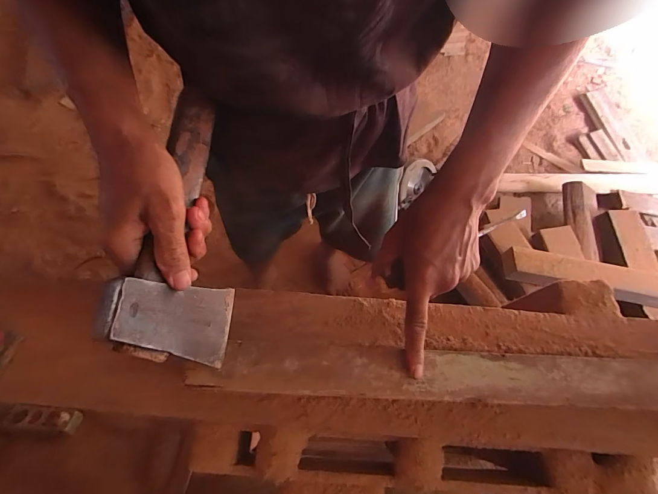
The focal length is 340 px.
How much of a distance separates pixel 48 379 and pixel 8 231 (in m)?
1.223

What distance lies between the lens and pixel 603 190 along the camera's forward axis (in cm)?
125.4

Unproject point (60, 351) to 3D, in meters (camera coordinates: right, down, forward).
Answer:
(-0.332, 0.129, 0.417)

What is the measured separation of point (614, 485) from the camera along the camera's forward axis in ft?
1.244

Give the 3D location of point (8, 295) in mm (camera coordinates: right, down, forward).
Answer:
(-410, 62, 432)

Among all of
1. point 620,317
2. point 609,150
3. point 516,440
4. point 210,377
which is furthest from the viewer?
point 609,150

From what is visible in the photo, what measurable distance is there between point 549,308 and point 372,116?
383 mm

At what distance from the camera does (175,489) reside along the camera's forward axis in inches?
34.23

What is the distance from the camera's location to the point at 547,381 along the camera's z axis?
1.055ft

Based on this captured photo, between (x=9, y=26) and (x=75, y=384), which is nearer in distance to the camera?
(x=75, y=384)

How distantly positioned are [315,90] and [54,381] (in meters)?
0.448

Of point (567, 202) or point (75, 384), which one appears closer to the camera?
point (75, 384)

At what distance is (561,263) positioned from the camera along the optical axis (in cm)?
93.6

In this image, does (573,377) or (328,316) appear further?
(328,316)

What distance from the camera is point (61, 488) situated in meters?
0.889

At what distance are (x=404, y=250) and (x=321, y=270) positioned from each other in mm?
878

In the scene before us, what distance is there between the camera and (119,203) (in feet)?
0.878

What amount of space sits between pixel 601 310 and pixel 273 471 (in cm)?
45.5

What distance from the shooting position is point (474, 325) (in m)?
0.429

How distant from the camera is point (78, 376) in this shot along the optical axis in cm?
41.2

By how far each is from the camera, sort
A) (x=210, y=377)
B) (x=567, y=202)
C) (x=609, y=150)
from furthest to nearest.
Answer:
(x=609, y=150) > (x=567, y=202) > (x=210, y=377)

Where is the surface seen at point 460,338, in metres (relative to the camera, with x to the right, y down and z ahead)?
(0.165, 0.115, 0.423)

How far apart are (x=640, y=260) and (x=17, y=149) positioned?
2326 millimetres
